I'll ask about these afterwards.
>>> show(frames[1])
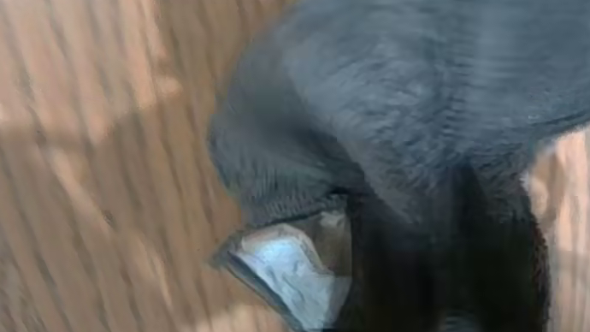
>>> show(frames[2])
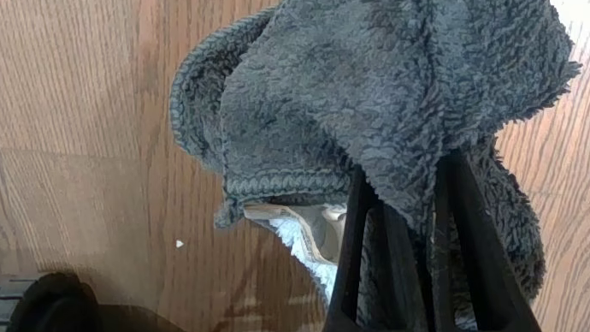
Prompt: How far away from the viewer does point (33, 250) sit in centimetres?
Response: 56.9cm.

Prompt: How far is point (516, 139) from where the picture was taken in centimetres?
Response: Maybe 46.5cm.

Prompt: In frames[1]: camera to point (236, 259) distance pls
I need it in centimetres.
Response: I'd estimate 15.4cm.

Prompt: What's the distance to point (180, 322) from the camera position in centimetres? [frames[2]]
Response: It's about 58.2cm away.

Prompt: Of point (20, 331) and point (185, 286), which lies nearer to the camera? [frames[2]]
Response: I'd say point (20, 331).

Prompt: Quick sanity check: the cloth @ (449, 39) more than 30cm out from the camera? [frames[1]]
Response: No.

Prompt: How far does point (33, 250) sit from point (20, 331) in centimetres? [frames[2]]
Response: It's about 11.1cm.

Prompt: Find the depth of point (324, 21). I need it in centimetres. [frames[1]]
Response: Close to 11.8cm.

